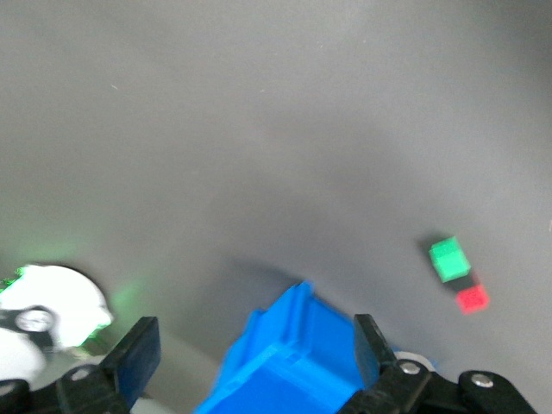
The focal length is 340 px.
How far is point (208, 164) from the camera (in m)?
0.492
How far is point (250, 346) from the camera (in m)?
0.507
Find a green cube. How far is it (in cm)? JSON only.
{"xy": [451, 263], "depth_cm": 45.0}
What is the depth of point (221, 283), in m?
0.590
